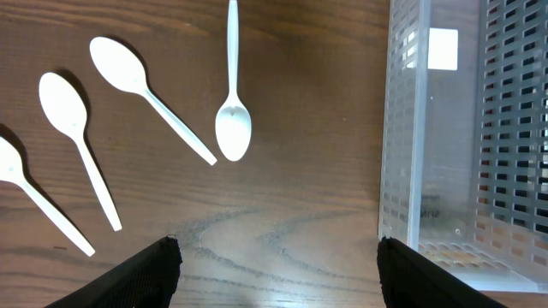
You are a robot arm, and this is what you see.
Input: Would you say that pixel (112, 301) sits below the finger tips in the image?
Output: Yes.
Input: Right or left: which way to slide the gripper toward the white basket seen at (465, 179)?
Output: Right, judging by the image.
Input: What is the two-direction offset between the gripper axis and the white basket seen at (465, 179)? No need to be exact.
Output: You'd move 21 centimetres to the right and 9 centimetres down.
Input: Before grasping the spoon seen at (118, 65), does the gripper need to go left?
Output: yes
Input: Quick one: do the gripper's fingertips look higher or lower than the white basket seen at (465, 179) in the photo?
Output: In the photo, the gripper's fingertips appear lower than the white basket seen at (465, 179).
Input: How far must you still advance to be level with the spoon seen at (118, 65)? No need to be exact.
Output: The spoon seen at (118, 65) is 22 centimetres ahead.
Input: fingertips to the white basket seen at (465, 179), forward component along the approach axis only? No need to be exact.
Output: I'd say 19 centimetres.
